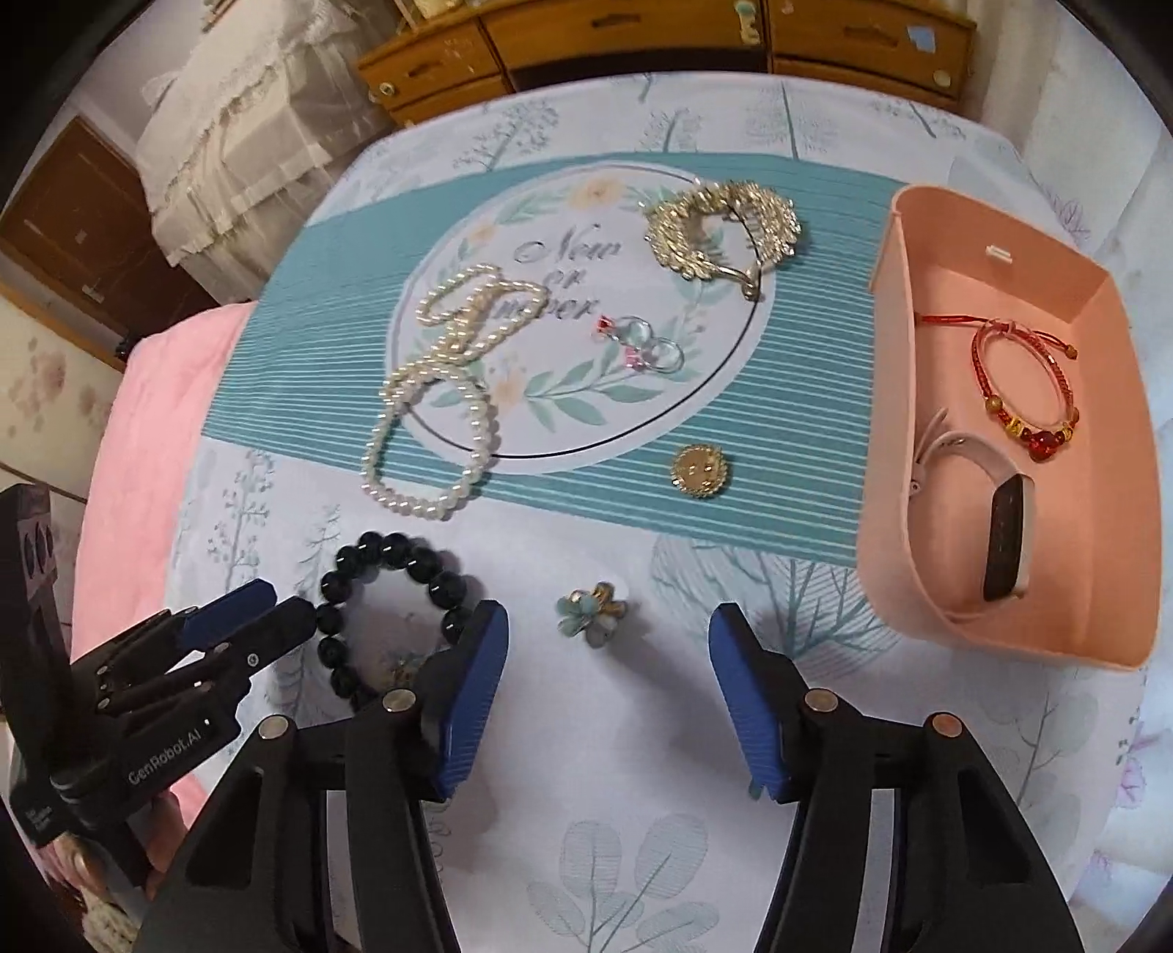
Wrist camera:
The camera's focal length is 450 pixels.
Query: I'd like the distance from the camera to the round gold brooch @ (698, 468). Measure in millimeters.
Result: About 154mm
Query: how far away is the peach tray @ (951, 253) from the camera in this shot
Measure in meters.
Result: About 0.139m
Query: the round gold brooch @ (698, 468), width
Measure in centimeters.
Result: About 2.0cm
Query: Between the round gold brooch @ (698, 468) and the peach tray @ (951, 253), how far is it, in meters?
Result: About 0.168m
